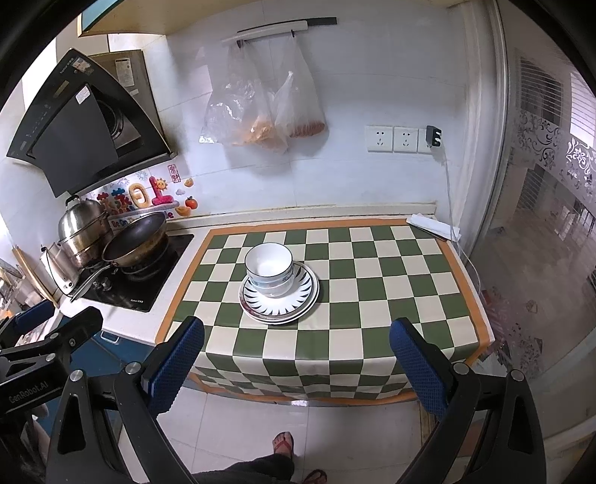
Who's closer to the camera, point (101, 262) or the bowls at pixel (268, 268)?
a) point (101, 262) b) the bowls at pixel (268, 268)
b

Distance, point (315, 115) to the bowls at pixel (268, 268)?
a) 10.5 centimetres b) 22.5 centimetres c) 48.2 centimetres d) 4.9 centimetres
c

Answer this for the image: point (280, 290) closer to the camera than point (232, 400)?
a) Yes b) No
a

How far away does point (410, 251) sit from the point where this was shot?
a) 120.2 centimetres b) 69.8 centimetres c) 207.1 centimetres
b

